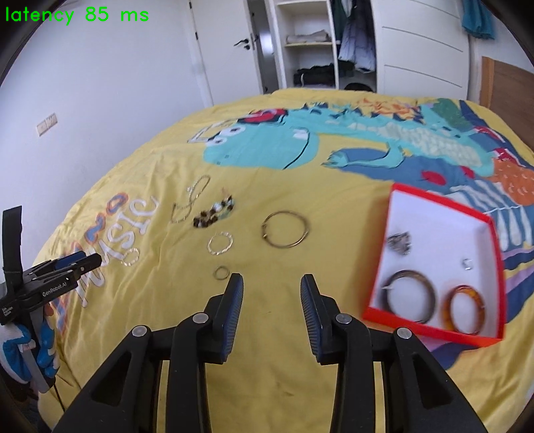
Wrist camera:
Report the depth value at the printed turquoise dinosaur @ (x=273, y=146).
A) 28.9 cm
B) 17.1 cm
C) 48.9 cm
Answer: C
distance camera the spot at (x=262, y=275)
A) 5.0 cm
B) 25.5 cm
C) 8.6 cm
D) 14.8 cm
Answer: B
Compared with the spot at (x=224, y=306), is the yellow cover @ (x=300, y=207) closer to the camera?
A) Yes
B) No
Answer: B
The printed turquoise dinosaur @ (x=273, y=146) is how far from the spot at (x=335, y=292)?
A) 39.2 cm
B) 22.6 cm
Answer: A
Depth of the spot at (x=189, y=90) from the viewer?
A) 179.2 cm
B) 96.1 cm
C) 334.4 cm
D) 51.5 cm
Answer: A
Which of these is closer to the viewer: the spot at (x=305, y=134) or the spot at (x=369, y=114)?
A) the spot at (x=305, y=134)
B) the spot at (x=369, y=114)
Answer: A
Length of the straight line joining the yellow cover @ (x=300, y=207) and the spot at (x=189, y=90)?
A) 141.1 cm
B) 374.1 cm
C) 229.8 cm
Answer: C
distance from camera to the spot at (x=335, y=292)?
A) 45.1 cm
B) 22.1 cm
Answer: B
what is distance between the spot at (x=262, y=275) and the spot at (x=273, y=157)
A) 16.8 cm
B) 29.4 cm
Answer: B
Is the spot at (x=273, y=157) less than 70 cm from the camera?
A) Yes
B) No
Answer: A
